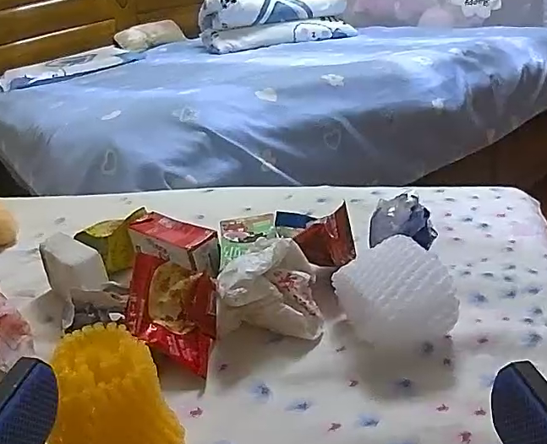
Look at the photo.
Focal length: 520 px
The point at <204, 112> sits 81 cm from the camera.
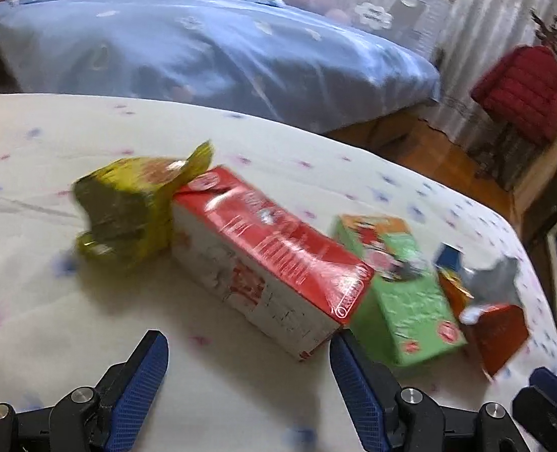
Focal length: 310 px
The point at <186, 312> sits 13 cm from the camera.
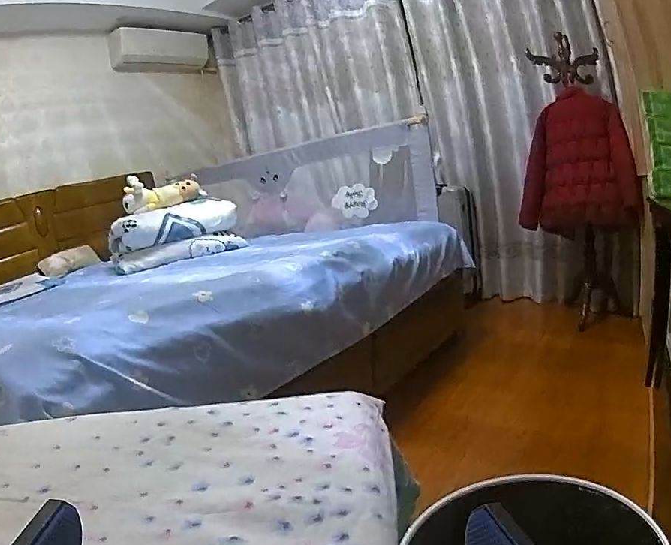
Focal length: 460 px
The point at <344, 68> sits 289 cm from the camera.
